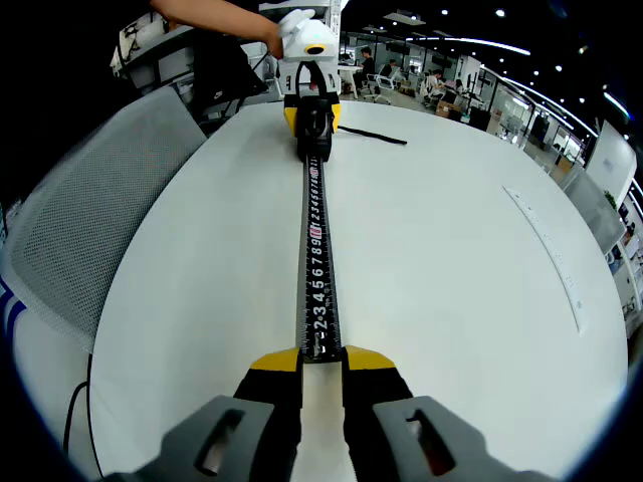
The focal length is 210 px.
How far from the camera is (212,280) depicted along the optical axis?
159 millimetres

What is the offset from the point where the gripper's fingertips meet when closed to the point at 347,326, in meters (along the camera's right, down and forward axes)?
(0.011, -0.007, 0.014)

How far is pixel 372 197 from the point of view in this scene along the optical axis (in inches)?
9.03

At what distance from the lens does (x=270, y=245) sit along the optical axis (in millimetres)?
183

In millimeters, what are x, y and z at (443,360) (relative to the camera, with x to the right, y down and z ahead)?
(85, 82, 120)

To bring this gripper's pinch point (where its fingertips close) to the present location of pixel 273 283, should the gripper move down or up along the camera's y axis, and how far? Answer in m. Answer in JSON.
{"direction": "up", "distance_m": 0.034}

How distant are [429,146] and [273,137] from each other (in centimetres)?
29.9

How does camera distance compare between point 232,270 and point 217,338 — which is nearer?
point 217,338

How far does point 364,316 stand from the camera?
14.4cm

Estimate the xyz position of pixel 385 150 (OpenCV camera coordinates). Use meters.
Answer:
(0.098, -0.161, 0.314)

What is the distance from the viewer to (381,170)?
0.885 feet

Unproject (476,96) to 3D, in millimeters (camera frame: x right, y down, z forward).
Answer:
(3447, -3441, 2961)

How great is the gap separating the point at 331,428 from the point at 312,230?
15.0 centimetres

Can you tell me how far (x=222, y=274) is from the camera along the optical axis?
0.163 meters

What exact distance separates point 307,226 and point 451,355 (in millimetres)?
156

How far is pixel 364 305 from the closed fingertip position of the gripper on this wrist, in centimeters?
4.0

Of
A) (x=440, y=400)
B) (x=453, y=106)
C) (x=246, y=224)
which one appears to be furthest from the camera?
(x=453, y=106)

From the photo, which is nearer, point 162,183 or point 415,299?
point 415,299

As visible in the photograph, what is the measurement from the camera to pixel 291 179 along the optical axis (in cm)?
24.9

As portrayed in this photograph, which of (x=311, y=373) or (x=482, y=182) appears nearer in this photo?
(x=311, y=373)

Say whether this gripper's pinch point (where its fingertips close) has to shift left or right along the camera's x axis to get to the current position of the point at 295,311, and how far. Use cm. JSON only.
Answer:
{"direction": "left", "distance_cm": 2.5}

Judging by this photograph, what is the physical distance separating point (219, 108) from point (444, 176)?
1188 mm

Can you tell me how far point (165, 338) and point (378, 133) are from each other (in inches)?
17.63

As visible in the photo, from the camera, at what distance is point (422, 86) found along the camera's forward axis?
3610 mm

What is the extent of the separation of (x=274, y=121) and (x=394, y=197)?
347 millimetres

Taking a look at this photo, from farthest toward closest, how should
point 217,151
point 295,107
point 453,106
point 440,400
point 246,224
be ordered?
1. point 453,106
2. point 217,151
3. point 295,107
4. point 246,224
5. point 440,400

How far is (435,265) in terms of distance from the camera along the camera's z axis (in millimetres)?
173
